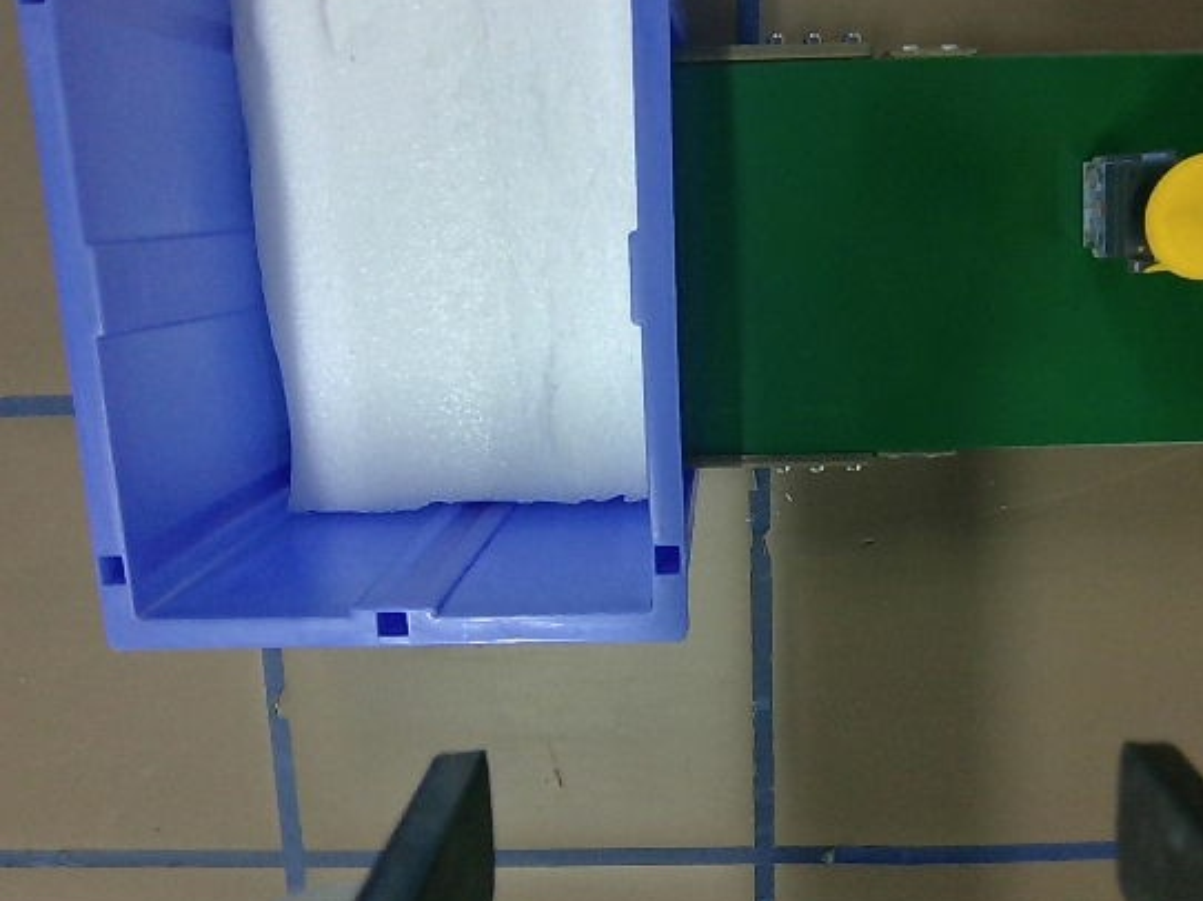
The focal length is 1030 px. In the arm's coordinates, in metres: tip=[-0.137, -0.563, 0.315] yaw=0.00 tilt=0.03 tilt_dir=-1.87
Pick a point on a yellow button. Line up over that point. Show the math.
Yellow button: pixel (1201, 218)
Where the gripper would land: (758, 457)
Offset right in the picture ≈ 0.143 m
Offset up in the picture ≈ 0.089 m
Picture right, in the arm's axes = (cos(yaw), sin(yaw)) = (cos(0.00), sin(0.00)) = (1.000, 0.000)
Picture up, in the arm's axes = (-sin(yaw), cos(yaw)) = (0.000, 1.000)
Move = offset right × picture right + offset up × picture up = 0.143 × (1.000, 0.000) + 0.089 × (0.000, 1.000) = (0.143, 0.089) m
Target = tip + move = (-0.137, -0.563) + (0.143, 0.089) = (0.006, -0.474) m
Distance to move = √(0.143² + 0.089²) = 0.168 m
Lined up before moving (within 0.02 m)? 0.168 ≥ 0.02, so no
